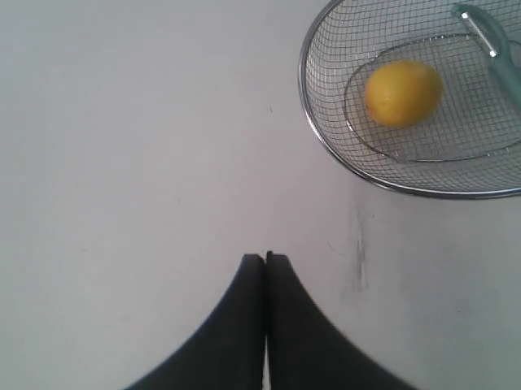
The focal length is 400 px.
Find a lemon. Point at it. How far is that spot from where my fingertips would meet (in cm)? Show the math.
Where the fingertips would meet: at (264, 283), depth ≈ 12.0 cm
Lemon: at (404, 89), depth ≈ 32.6 cm
Ahead = object depth - fingertip depth = 32.6 - 12.0 = 20.6 cm
Right of the fingertips ≈ 11.6 cm
Down from the fingertips ≈ -10.3 cm
Total distance = sqrt(ahead^2 + right^2 + down^2) = sqrt(20.6^2 + 11.6^2 + (-10.3)^2) = 25.8 cm
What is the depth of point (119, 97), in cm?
38.5
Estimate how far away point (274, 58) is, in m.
0.402
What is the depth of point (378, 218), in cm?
36.6
